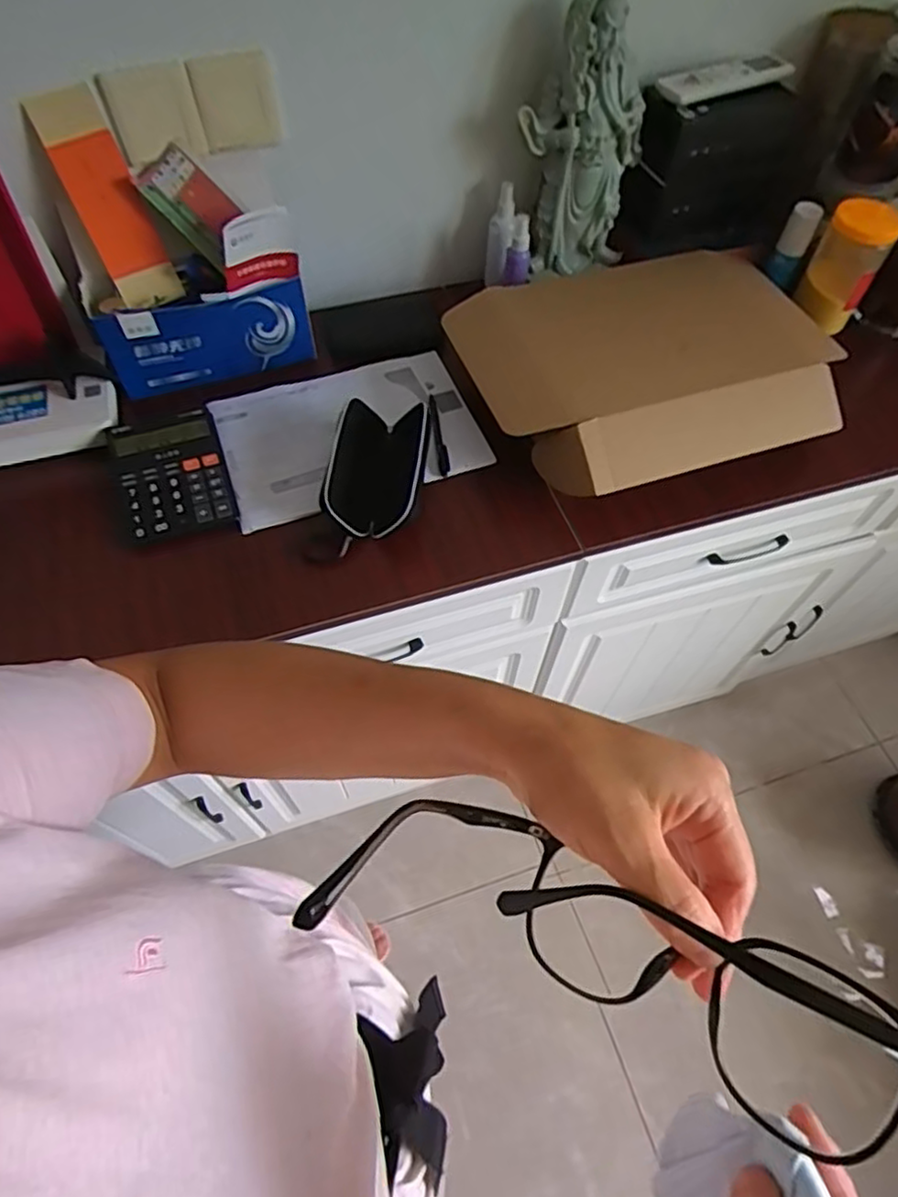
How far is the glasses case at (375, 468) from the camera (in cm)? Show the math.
Edge pixels: (379, 416), (340, 557)
Actual size ≈ 16.6 cm
Apparent size = sqrt((379 - 340)^2 + (557 - 416)^2) = 146 px
Focal length ≈ 660 px
Depth = focal length * actual size / apparent size = 660 * 16.6 / 146 = 75.0 cm
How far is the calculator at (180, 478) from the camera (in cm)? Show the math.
Edge pixels: (159, 425), (184, 537)
Actual size ≈ 13.1 cm
Apparent size = sqrt((184 - 159)^2 + (537 - 425)^2) = 115 px
Depth = focal length * actual size / apparent size = 660 * 13.1 / 115 = 75.2 cm
